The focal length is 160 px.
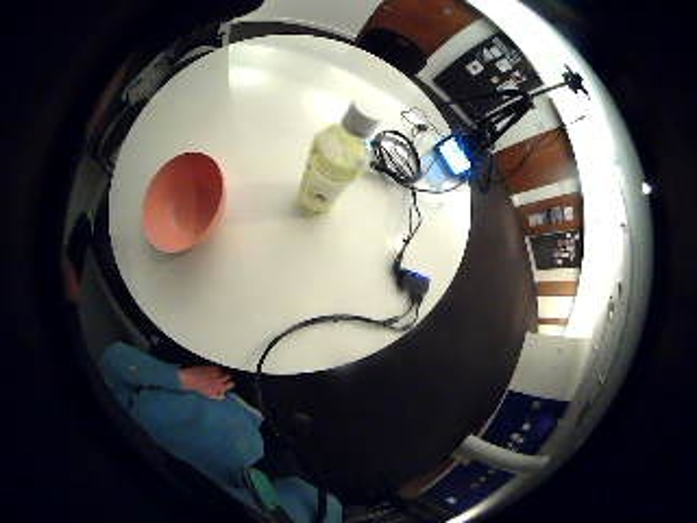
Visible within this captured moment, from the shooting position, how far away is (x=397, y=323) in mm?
343

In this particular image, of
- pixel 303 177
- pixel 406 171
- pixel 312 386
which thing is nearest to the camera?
pixel 303 177

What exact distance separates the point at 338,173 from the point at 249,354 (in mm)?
302

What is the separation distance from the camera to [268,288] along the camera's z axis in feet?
0.802

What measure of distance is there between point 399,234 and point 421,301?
168mm

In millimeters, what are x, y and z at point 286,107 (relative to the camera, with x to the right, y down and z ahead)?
(-154, -329, 277)

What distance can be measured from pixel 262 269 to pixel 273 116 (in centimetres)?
32.2

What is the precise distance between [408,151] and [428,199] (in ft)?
0.498

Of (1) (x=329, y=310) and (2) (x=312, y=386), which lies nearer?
(1) (x=329, y=310)

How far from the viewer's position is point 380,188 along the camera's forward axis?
1.198 ft

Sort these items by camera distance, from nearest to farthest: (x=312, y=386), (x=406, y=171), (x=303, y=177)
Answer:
(x=303, y=177) → (x=406, y=171) → (x=312, y=386)

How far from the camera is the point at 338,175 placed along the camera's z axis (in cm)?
16.5

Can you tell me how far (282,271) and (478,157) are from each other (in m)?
0.675

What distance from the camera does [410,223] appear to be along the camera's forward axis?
36.7 cm

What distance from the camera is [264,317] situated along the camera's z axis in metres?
0.235

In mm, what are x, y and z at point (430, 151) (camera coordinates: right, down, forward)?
(248, -327, 450)

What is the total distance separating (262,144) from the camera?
256mm

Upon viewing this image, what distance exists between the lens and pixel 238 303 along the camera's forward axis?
0.720 feet

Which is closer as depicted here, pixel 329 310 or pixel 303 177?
pixel 303 177

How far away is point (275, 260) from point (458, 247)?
0.498 meters

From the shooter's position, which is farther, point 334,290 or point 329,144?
point 334,290

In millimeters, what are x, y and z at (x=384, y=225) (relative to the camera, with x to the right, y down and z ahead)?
(68, -58, 358)

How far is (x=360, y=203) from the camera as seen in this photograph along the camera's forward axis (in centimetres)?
33.7
